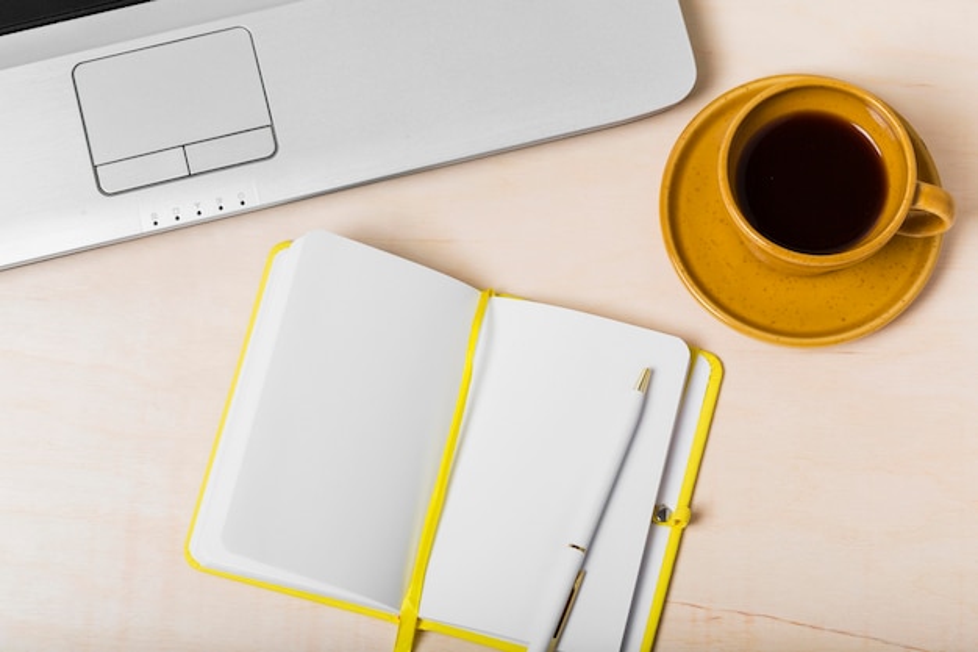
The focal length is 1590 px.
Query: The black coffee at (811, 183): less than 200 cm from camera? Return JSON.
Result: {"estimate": true}
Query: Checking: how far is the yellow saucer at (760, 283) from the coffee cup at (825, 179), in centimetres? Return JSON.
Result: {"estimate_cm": 5}
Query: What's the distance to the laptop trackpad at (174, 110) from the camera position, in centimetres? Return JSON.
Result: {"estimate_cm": 67}
